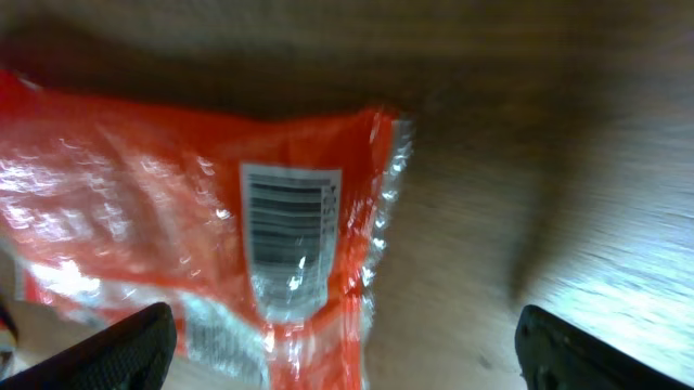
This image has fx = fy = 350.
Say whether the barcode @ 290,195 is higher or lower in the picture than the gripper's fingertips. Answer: Higher
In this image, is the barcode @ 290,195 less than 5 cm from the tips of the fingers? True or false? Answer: True
